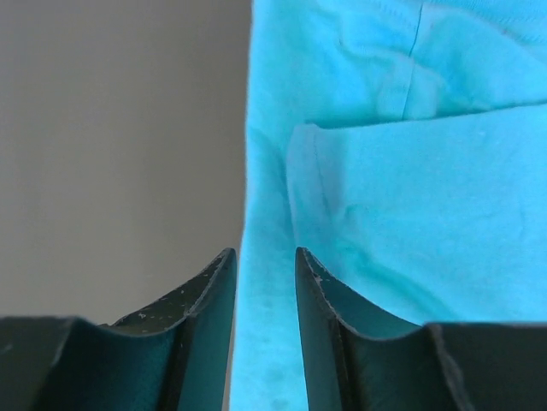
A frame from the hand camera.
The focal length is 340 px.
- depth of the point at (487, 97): 0.146 meters.
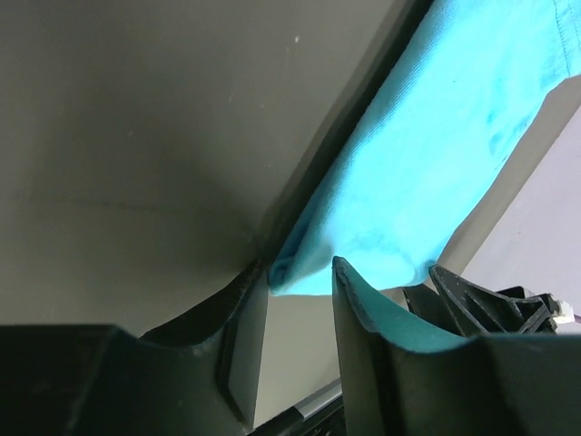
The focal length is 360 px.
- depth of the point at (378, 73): 0.134 meters.
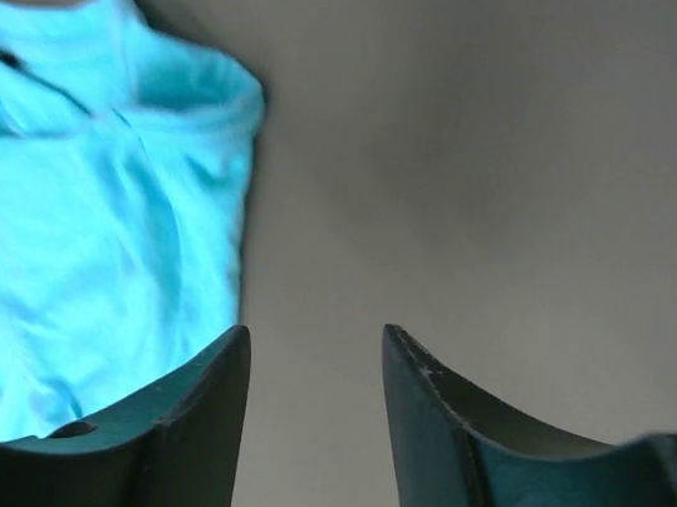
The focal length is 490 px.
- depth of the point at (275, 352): 0.220 meters.
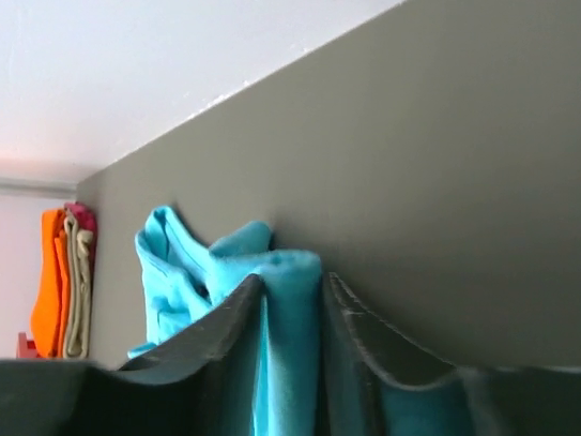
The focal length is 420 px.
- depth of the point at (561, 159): 0.086 meters.
